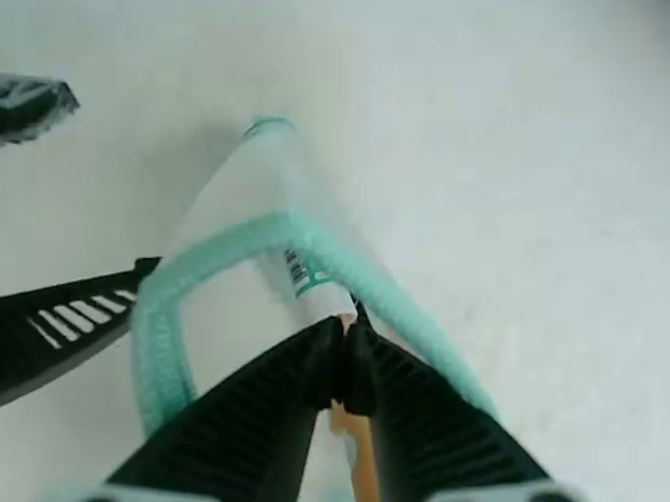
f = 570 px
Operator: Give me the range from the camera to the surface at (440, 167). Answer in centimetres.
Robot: The surface at (440, 167) sits about 30.9 centimetres away.
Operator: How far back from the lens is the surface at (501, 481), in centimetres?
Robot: It's roughly 8.3 centimetres from the lens.
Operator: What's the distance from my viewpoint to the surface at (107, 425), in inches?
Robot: Estimated at 11.2 inches.
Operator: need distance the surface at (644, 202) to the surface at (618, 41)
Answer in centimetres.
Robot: About 9.5 centimetres.
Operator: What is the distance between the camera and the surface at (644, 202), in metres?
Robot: The depth is 0.320 metres.
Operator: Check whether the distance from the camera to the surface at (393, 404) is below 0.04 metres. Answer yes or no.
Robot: no
